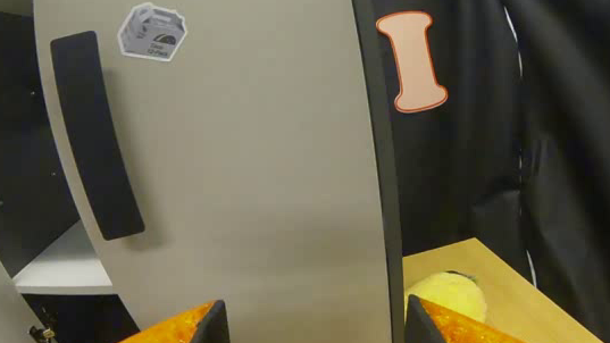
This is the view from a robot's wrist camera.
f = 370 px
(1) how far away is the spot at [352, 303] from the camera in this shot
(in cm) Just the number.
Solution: 34.3
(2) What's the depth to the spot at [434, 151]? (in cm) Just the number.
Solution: 97.6
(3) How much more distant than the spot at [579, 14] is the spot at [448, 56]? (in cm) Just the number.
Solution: 33.0
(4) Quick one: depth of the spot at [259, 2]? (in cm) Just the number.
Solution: 24.0
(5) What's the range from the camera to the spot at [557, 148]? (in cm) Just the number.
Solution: 81.6
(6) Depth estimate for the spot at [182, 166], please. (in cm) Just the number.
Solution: 25.3
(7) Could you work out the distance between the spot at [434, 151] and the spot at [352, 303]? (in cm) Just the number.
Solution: 74.0
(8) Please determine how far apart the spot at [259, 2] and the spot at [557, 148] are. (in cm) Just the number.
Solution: 92.4
